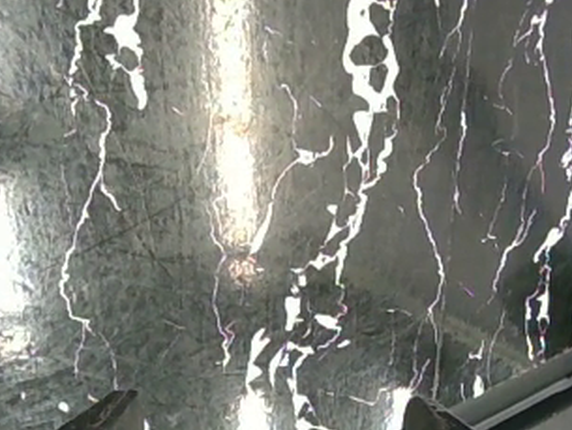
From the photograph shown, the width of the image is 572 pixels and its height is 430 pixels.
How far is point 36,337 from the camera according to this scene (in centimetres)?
22.4

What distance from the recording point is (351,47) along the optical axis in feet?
0.87

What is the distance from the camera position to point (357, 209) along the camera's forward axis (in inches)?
11.35

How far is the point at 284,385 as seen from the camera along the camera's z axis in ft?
0.96

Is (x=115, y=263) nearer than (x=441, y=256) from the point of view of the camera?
Yes

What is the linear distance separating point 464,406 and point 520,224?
3.91 inches

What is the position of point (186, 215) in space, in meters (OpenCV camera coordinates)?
(-0.033, 0.000, 0.244)

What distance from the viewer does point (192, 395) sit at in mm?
266

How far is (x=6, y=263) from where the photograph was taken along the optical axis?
21.3 cm

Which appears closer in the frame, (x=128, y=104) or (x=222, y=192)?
(x=128, y=104)

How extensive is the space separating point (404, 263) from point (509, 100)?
3.27 inches

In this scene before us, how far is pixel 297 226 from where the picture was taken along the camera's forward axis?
0.896 feet

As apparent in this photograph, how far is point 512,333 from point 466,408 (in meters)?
0.05

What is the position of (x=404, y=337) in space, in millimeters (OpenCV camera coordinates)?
(53, 55, 327)

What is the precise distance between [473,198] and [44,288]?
19.1cm

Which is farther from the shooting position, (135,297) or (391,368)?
(391,368)

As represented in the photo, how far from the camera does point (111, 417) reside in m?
0.12

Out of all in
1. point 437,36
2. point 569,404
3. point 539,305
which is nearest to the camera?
point 437,36

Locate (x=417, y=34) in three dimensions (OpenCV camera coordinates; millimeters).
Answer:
(48, -65, 280)

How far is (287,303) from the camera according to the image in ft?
0.92

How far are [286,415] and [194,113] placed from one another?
0.441 ft

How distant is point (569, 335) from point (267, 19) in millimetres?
274

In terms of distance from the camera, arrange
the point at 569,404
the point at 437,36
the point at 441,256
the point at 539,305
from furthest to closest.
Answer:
1. the point at 569,404
2. the point at 539,305
3. the point at 441,256
4. the point at 437,36
